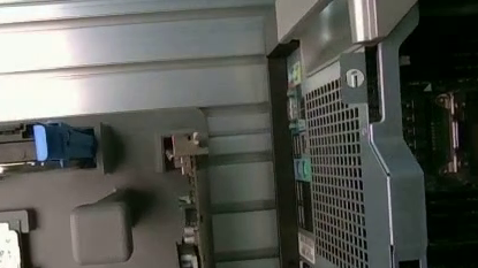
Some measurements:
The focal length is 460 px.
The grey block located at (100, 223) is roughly 30 millimetres across.
